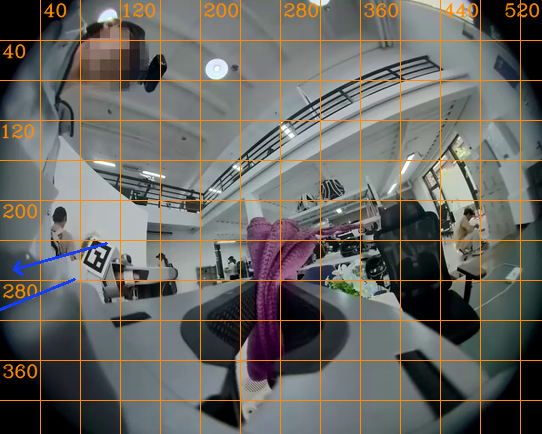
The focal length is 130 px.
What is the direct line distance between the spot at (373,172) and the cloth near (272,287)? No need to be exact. 4.4 m
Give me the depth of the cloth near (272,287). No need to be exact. 0.1 m
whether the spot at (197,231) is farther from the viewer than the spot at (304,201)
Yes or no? Yes
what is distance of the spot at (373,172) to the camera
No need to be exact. 3.0 m
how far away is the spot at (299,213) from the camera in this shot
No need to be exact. 2.0 m
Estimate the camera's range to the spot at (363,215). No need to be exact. 5.0 m
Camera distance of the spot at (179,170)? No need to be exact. 5.8 m
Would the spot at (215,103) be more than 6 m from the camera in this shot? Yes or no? No
